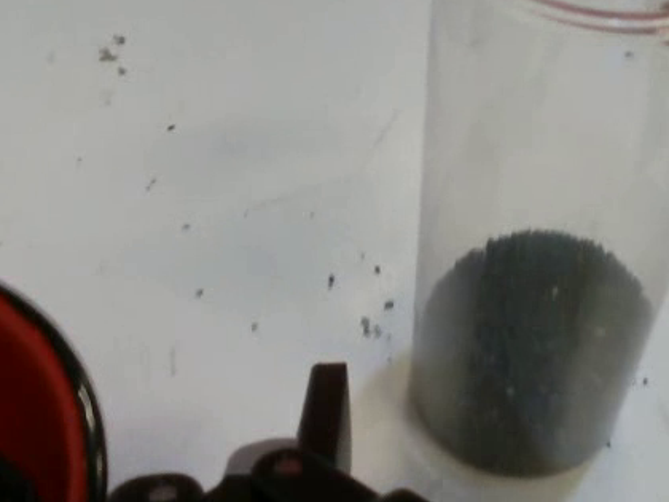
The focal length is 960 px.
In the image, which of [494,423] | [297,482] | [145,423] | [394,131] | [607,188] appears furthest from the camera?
[394,131]

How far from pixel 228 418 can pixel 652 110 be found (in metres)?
0.17

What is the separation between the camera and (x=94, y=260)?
33.9 cm

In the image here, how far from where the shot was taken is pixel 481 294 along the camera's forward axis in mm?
220

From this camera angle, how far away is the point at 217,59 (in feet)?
1.32

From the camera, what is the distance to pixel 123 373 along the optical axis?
310 mm

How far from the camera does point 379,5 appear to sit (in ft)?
1.38

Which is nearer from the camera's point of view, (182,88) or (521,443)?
(521,443)

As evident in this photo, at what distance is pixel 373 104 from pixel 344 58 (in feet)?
0.10

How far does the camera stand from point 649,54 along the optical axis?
0.16m

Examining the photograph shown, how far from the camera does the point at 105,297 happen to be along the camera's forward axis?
32.9 centimetres

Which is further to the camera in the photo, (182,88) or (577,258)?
(182,88)

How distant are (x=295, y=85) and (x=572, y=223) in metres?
0.22

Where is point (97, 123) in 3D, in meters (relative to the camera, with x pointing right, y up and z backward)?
(-0.092, 0.050, -0.382)

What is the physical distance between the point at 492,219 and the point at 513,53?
0.04 metres

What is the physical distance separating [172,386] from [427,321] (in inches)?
3.79

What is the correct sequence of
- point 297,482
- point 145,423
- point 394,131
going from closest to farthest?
point 297,482 → point 145,423 → point 394,131

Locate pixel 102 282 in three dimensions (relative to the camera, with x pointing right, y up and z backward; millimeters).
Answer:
(-79, -11, -333)

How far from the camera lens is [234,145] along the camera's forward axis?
14.62 inches

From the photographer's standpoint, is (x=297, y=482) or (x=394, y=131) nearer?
(x=297, y=482)

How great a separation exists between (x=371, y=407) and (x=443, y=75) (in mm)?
139

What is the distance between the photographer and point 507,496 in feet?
0.91

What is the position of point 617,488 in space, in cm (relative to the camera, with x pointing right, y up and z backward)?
(8.1, -6.8, -27.7)
